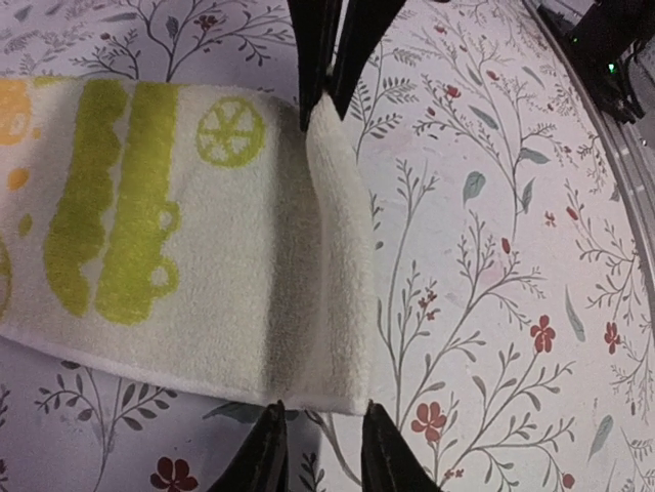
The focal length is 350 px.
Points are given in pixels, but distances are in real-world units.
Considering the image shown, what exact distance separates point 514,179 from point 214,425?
0.627ft

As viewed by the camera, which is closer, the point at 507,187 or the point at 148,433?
the point at 148,433

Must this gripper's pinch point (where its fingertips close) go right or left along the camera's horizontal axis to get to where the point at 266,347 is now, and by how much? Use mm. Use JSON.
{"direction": "left", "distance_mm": 20}

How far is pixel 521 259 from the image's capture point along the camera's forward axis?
0.513ft

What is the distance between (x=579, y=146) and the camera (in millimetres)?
214

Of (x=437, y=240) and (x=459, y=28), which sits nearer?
(x=437, y=240)

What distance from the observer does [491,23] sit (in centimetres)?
26.8

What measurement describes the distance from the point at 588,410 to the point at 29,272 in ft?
0.85

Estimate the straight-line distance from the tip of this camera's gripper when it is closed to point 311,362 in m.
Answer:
0.02

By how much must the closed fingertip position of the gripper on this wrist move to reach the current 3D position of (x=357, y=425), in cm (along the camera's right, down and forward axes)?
(1.2, 1.4, 1.9)

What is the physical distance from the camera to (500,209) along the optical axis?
167 millimetres

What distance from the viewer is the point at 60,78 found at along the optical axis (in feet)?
0.41

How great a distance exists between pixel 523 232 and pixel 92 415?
211 millimetres

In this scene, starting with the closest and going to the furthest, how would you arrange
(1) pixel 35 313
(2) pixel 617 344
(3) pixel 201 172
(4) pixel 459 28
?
(1) pixel 35 313, (3) pixel 201 172, (2) pixel 617 344, (4) pixel 459 28

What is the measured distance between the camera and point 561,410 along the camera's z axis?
127 millimetres

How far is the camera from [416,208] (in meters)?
0.15

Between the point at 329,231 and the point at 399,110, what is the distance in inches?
4.12

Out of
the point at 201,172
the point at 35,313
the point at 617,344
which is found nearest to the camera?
the point at 35,313

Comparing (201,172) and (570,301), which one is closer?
(201,172)

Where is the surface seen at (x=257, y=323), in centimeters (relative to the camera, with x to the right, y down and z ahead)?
(-2.3, 2.8, 11.4)

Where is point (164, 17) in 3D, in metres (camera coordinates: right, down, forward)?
(-0.107, -0.148, 0.183)

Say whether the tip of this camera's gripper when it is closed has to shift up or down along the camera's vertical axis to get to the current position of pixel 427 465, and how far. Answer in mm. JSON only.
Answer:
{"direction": "down", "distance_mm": 34}

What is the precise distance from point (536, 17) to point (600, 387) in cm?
41.8

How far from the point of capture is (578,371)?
13.7 centimetres

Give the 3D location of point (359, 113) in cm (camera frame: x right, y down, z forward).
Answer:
(1.8, -6.6, 17.3)

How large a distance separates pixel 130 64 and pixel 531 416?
0.903ft

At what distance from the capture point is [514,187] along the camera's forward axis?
0.18 m
